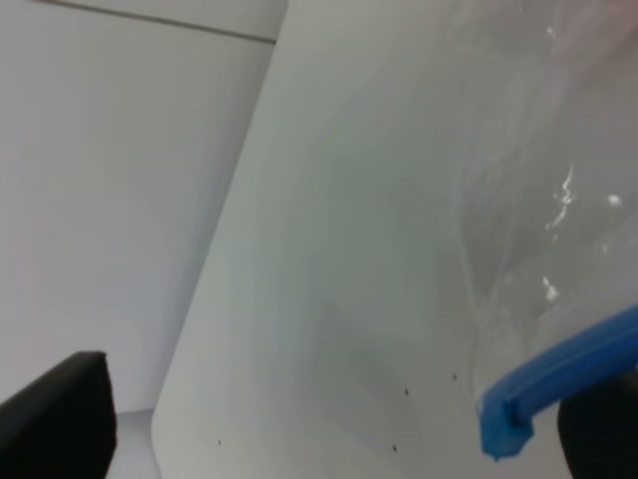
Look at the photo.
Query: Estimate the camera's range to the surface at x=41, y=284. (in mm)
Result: Approximately 429 millimetres.
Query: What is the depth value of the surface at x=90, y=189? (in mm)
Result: Approximately 397 millimetres.
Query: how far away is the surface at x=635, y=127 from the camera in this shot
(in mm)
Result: Approximately 156 millimetres.
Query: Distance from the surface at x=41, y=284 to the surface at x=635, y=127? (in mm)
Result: Approximately 392 millimetres.
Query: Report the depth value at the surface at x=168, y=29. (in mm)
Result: Approximately 348 millimetres.
